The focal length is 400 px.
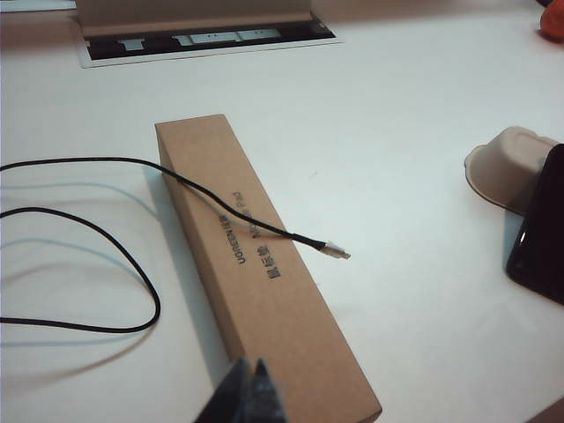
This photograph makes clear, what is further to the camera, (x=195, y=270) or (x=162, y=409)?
(x=195, y=270)

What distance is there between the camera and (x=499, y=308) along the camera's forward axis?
37.7 cm

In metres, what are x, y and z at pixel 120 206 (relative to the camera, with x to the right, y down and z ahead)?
(-0.162, -0.006, 0.385)

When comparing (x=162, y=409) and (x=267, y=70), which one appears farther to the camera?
(x=267, y=70)

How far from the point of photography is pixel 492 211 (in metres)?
0.46

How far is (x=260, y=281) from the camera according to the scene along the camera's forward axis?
28.1cm

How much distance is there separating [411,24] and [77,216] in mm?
673

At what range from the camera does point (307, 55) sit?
620 mm

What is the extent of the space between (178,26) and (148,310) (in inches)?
18.52

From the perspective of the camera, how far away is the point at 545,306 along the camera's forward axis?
1.271 feet

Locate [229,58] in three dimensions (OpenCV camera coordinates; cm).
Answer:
(-8.7, -22.3, 58.2)

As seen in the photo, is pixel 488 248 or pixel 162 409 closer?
pixel 162 409

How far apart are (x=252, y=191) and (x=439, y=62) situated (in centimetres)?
50.1

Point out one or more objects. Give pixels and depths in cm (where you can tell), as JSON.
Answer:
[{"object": "cardboard box", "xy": [256, 274], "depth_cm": 28.4}, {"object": "charging cable", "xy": [132, 160]}]

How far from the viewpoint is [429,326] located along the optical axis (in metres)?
0.35

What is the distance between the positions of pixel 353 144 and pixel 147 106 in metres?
0.26

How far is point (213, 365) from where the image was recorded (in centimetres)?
30.5

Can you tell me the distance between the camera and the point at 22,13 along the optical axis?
22.58 inches
